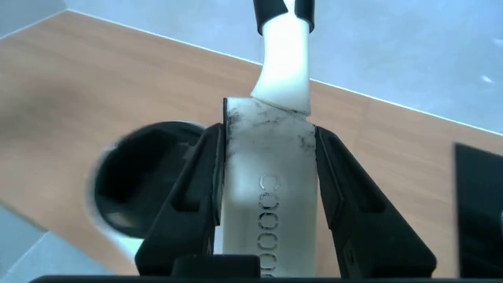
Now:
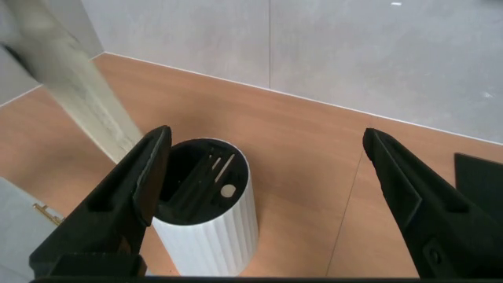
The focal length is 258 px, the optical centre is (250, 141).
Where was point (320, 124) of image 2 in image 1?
[313, 105]
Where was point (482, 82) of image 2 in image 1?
[496, 67]
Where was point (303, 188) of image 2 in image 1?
hidden
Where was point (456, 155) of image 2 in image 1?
[455, 144]
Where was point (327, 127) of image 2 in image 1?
[320, 109]
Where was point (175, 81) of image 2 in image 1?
[151, 48]
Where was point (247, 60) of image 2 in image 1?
[234, 27]
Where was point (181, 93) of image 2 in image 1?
[158, 62]
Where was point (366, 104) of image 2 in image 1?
[364, 84]
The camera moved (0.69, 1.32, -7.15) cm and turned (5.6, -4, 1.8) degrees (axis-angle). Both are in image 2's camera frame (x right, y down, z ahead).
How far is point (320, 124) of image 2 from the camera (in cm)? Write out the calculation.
Match in image 1: (313, 105)
Lens distortion: small
Corrected for the turn = (313, 105) rotated by (-5.6, 4, -1.8) degrees = (331, 128)
Disparity in x = 331 - 320 = 11 px
Pixels from centre = 331 - 250 = 81 px
Depth = (focal length * move right - pixels from centre * move ahead) / disparity = (258 * 0.69 - 81 * (-7.15)) / 11 = (178.02 - (-579.15)) / 11 = 757.17 / 11 = 68.8 cm
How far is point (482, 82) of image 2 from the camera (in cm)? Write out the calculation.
Match in image 1: (496, 67)
Lens distortion: small
Corrected for the turn = (496, 67) rotated by (-5.6, 4, -1.8) degrees = (524, 81)
Disparity in x = 524 - 482 = 42 px
Pixels from centre = 524 - 250 = 274 px
Depth = (focal length * move right - pixels from centre * move ahead) / disparity = (258 * 0.69 - 274 * (-7.15)) / 42 = (178.02 - (-1959.1)) / 42 = 2137.12 / 42 = 50.9 cm
